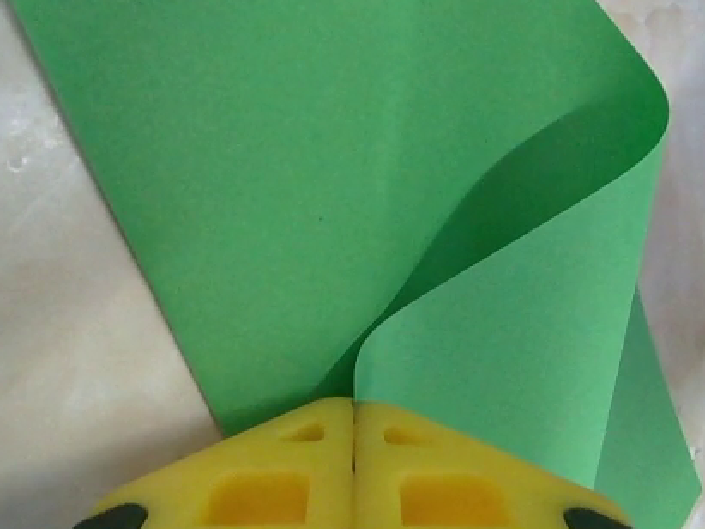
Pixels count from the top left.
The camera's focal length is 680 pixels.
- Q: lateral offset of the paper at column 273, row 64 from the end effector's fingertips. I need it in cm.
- 1.1 cm to the left
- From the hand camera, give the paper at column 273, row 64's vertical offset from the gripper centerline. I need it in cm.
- 4.8 cm up
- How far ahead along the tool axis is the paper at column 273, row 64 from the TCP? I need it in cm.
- 1.8 cm
